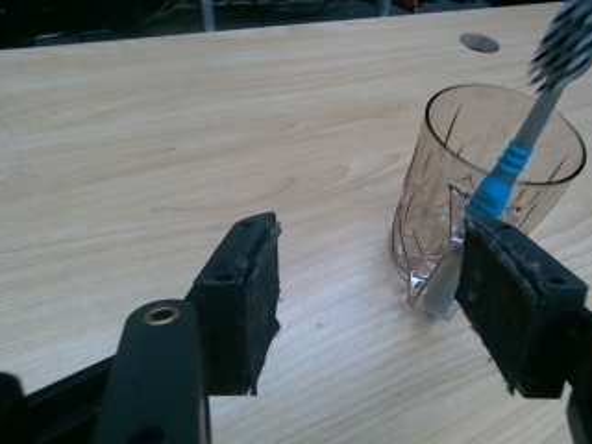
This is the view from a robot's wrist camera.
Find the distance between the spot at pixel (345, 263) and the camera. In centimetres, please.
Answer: 25.1 cm
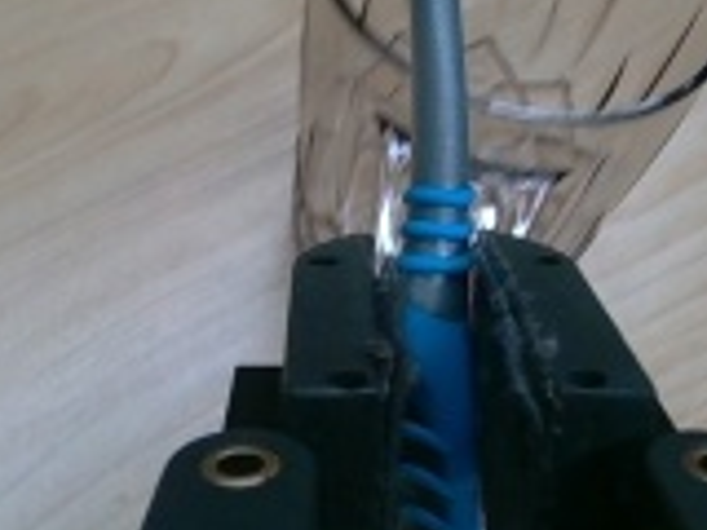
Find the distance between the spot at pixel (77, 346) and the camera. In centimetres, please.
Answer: 22.8 cm
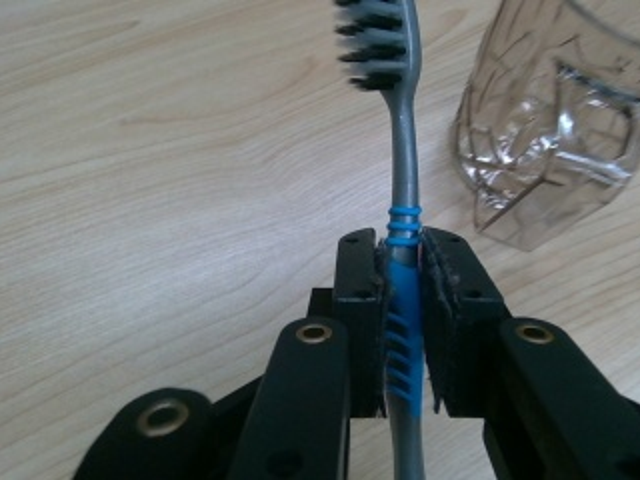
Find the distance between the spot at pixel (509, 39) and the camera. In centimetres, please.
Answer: 13.2 cm
